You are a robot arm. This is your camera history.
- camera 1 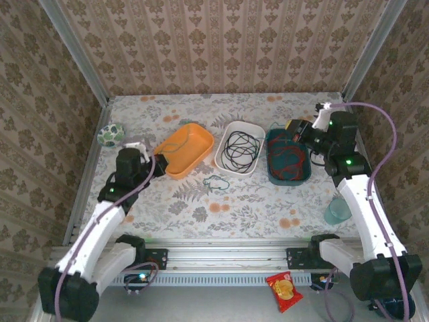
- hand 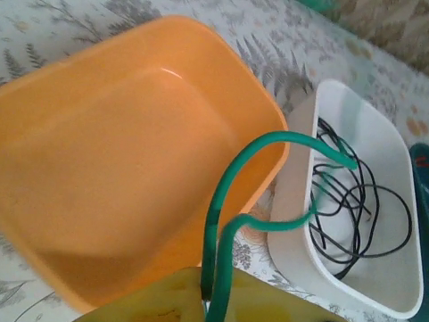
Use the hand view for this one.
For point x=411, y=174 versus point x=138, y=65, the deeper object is point x=411, y=174.
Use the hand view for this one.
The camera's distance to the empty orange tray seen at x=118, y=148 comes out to 29cm.
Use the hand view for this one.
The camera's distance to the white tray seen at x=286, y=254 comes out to 31cm.
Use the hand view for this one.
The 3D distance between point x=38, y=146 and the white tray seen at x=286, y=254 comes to 22cm.
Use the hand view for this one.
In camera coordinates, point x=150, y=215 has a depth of 28cm.
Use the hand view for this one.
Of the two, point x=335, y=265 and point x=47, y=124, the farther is point x=335, y=265.
